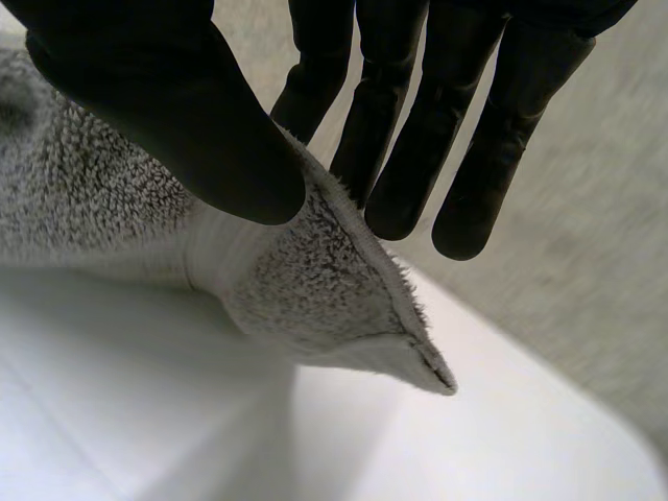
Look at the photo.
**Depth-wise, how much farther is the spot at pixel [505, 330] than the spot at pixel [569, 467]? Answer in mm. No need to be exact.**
212 millimetres

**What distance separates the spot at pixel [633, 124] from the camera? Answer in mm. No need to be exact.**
520 millimetres

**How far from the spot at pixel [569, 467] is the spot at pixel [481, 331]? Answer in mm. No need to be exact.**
212 millimetres

